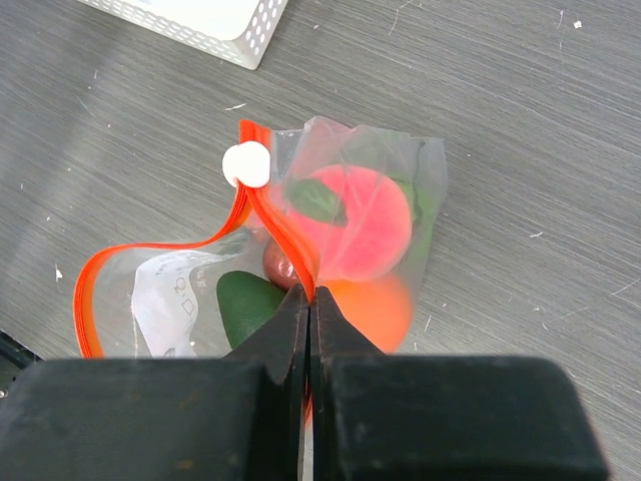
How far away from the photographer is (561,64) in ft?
1.257

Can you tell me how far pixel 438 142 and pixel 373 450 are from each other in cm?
40.8

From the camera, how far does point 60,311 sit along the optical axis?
47.1 centimetres

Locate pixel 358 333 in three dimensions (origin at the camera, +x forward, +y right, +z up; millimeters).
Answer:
(96, 10, -21)

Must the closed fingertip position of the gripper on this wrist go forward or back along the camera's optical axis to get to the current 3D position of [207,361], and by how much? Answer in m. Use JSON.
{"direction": "back", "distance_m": 0.115}

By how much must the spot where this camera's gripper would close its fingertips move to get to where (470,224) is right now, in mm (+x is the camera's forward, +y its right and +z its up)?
(244, 158, 38)

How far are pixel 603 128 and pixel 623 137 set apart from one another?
20 mm

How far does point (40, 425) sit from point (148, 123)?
19.16 inches

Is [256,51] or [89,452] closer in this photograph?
[89,452]

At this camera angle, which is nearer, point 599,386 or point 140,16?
point 599,386

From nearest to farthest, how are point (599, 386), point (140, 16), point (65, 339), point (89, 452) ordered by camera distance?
1. point (89, 452)
2. point (599, 386)
3. point (140, 16)
4. point (65, 339)

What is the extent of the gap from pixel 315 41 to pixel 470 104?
0.178 metres

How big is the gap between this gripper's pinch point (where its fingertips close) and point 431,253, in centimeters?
27.7

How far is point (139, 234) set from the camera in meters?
0.455

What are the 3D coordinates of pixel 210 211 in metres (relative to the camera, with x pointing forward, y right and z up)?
(0.441, -0.117, 0.037)

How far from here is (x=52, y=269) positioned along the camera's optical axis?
474mm

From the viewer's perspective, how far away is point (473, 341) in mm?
389

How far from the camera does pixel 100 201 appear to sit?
18.34 inches

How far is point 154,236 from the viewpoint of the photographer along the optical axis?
0.452 m

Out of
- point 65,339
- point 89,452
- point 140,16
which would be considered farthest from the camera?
point 65,339

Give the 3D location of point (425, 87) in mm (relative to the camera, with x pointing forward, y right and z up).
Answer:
(405, 114, 163)

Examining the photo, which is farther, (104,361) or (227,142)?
(227,142)

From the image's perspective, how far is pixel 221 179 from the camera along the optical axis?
0.440 meters

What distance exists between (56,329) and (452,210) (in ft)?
1.564

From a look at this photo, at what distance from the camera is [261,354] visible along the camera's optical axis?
0.083 m

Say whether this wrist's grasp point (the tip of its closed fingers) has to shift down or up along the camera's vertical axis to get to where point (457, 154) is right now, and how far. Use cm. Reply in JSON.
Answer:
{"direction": "up", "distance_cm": 10.9}

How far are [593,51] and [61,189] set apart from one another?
60.0cm
